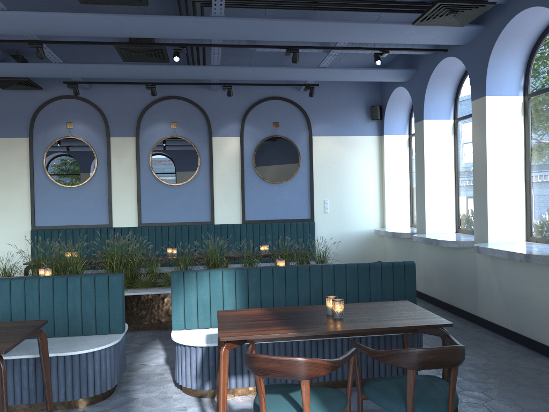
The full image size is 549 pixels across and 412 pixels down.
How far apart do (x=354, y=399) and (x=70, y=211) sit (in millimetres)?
6089

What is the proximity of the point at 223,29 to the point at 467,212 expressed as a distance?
13.8ft

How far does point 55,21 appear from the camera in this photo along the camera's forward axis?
4.84 m

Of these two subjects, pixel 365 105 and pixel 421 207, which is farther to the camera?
pixel 365 105

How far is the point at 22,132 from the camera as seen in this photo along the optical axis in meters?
7.88

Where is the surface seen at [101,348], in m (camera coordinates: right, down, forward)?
(-1.33, 1.09, 3.64)

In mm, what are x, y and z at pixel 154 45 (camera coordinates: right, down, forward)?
(-1452, -1945, 5760)

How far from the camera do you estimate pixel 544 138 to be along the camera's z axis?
17.1 ft

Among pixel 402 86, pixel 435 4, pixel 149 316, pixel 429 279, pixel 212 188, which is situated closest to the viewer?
pixel 435 4

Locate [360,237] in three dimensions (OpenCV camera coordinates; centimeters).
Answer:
(156, 57, 868)

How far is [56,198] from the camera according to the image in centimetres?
796

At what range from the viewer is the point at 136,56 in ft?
20.2

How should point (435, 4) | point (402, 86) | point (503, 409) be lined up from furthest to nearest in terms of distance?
point (402, 86) > point (435, 4) > point (503, 409)

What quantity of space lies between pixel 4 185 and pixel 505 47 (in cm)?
761

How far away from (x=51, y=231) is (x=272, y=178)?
382 centimetres

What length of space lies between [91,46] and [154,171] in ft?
7.20

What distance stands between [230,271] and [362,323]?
1483 mm

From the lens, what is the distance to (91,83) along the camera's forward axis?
24.6 feet

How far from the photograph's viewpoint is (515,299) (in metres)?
4.99

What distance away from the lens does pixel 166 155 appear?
8.19m

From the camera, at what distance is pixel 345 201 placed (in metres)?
8.63

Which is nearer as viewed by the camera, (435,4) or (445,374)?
(445,374)
